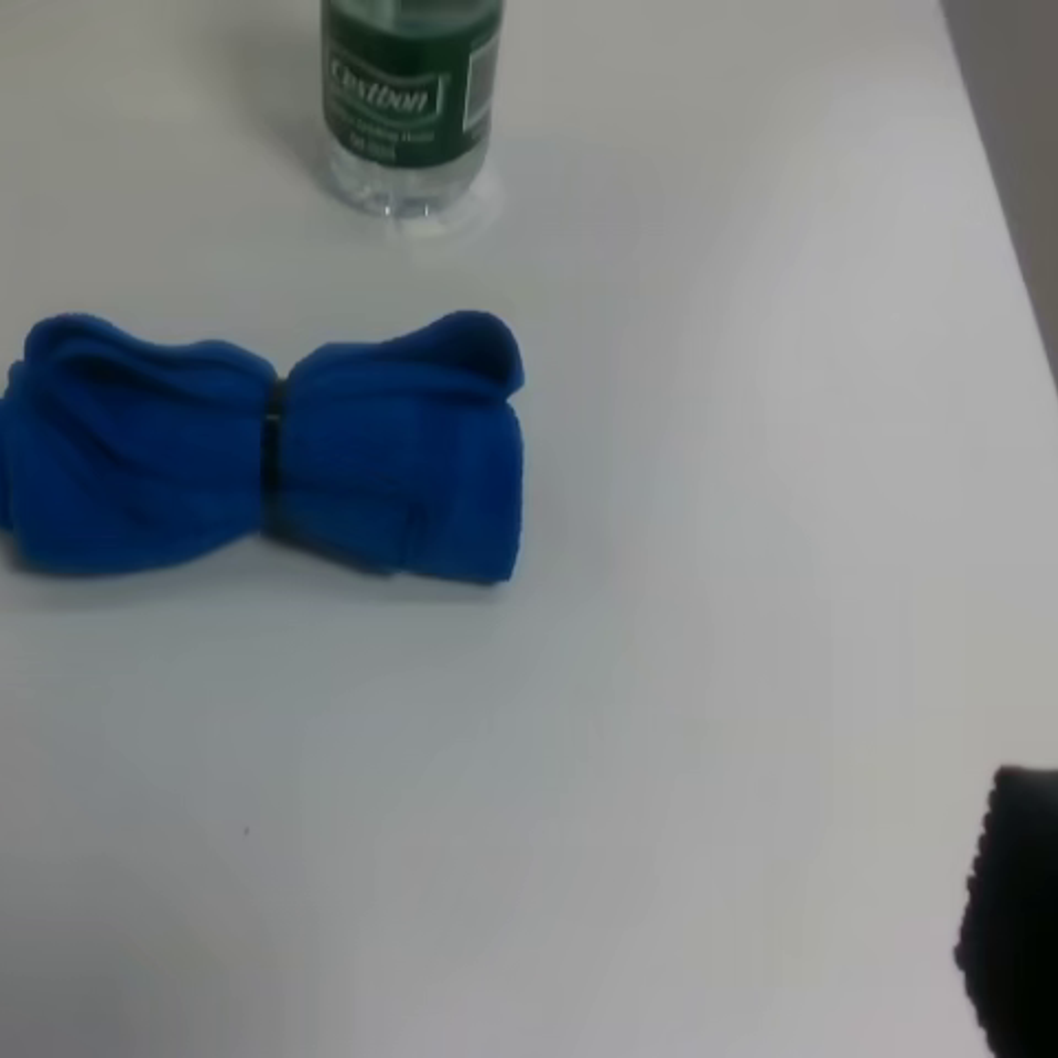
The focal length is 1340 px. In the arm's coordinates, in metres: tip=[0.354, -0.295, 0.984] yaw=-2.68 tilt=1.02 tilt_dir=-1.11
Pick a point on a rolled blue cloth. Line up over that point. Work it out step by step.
Rolled blue cloth: pixel (247, 448)
Going straight down, the gripper lands: below the picture
Error right in the picture ≈ -0.038 m
Error up in the picture ≈ 0.194 m
Picture right, in the arm's axes = (cos(yaw), sin(yaw)) = (cos(-2.68), sin(-2.68)) = (-0.895, -0.445)
Picture up, in the arm's axes = (-sin(yaw), cos(yaw)) = (0.445, -0.895)
Move = error right × picture right + error up × picture up = -0.038 × (-0.895, -0.445) + 0.194 × (0.445, -0.895) = (0.120, -0.157) m
New position = tip + move = (0.354, -0.295) + (0.120, -0.157) = (0.474, -0.452) m
Distance to move = √(0.120² + (-0.157)²) = 0.198 m
Lined up before the move (within 0.02 m)? 0.198 ≥ 0.02, so no
